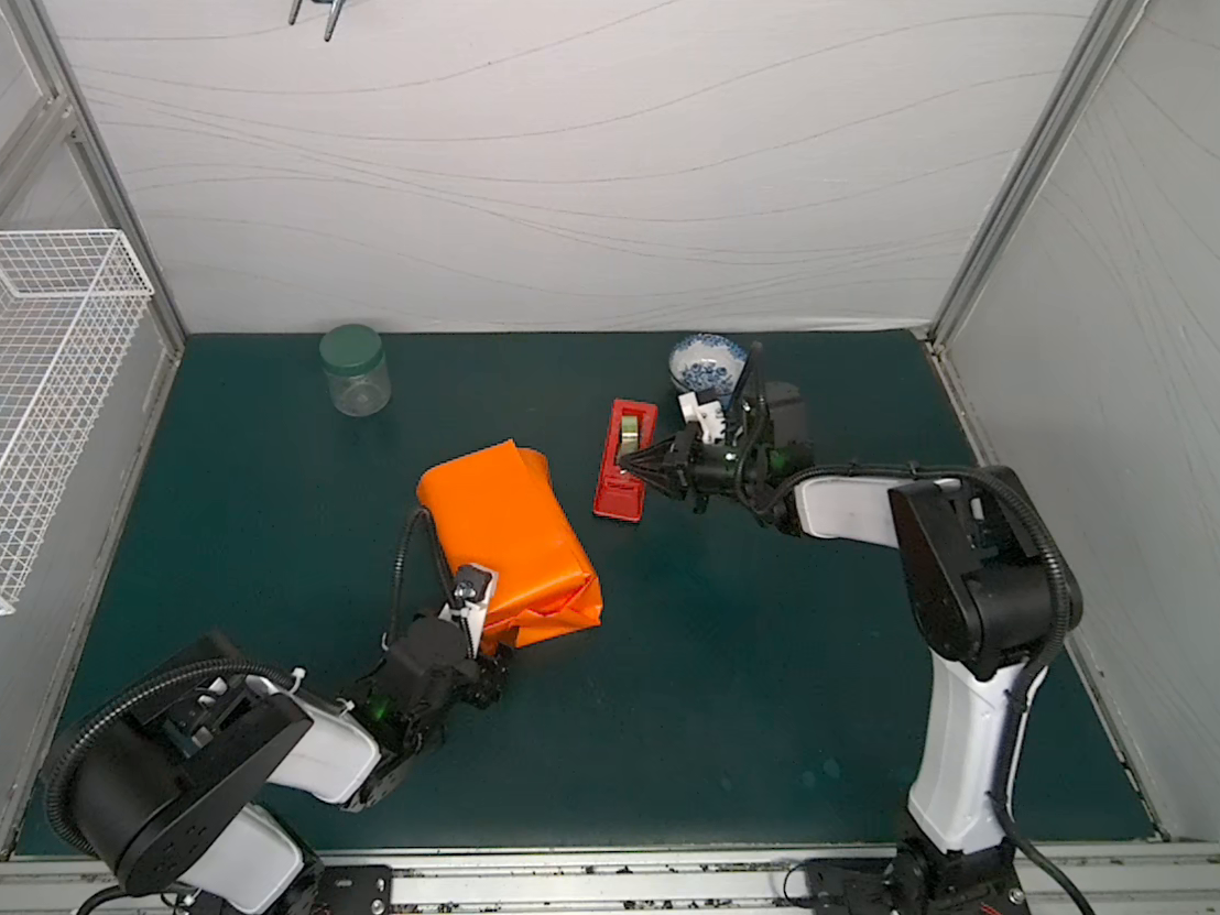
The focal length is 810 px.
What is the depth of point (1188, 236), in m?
0.821
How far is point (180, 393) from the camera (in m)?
1.191
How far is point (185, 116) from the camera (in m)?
0.993
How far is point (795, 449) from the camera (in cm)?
83.6
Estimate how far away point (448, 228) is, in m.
1.136
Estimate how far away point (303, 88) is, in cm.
97.1
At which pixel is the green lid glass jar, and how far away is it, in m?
(353, 356), 1.077 m
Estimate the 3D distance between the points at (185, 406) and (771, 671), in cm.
87.6
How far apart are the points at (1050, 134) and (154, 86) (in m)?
1.100
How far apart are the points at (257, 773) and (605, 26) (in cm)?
82.2
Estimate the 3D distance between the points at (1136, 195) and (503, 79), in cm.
72.7
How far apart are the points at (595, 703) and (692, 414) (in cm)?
35.1
